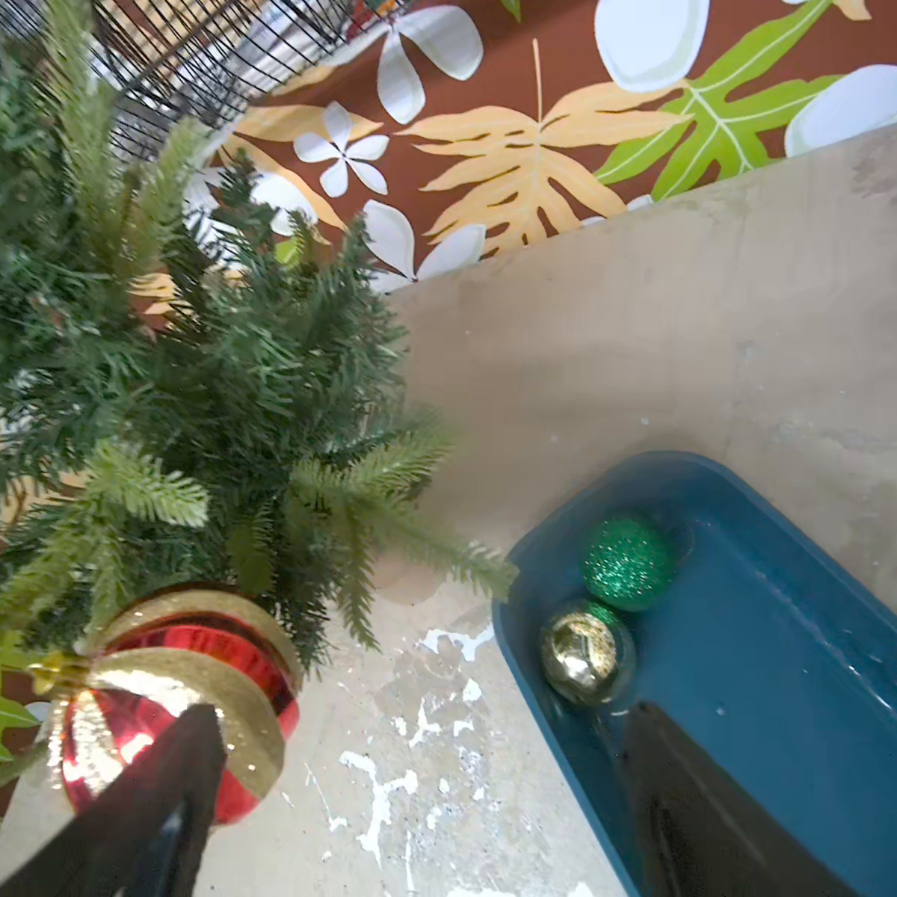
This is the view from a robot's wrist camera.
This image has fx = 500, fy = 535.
### Is the glittery green ball seen at (626, 555) on the left or right of the gripper as seen in the photo?
right

### How far to go forward till I'm level with the glittery green ball seen at (626, 555)? Answer in cm. Digits only.
18.0

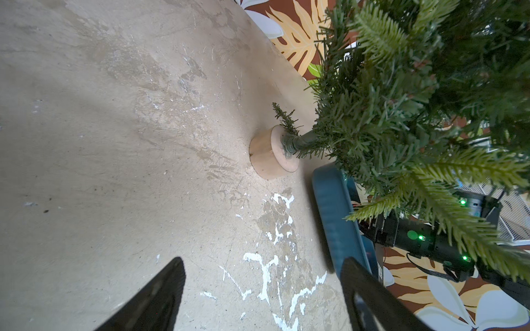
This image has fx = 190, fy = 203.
### Is the tree seen at (391, 107) on the left or right of the gripper as seen in the photo?
right

### How far to go forward till I'm level with the tree seen at (391, 107)? Answer in cm. Digits only.
6.6

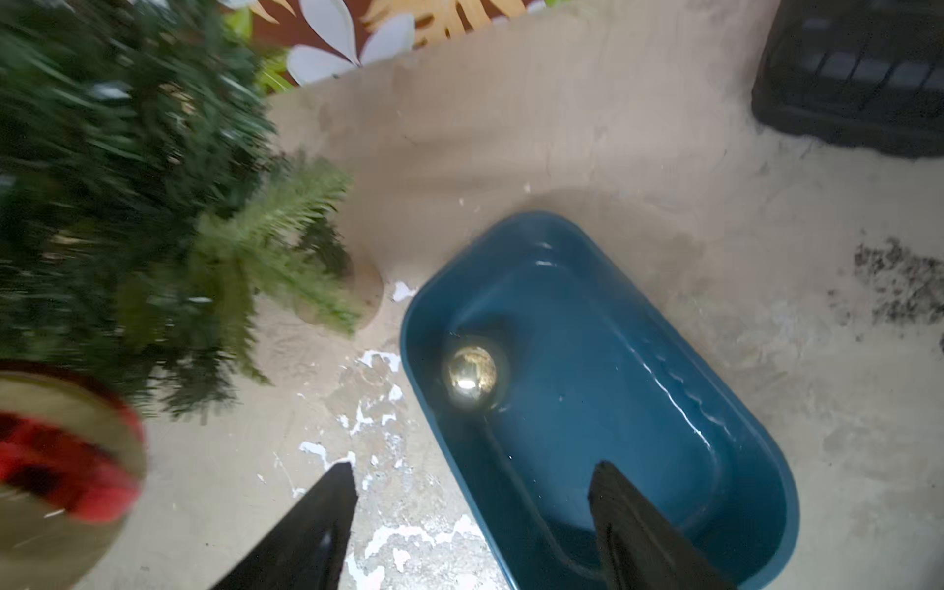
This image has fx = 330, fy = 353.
### Is the blue tray seen at (614, 394) on the left or right of the gripper as seen in the photo?
right

### How far to go forward till I'm level with the blue tray seen at (614, 394)? Answer in cm. Digits only.
13.7

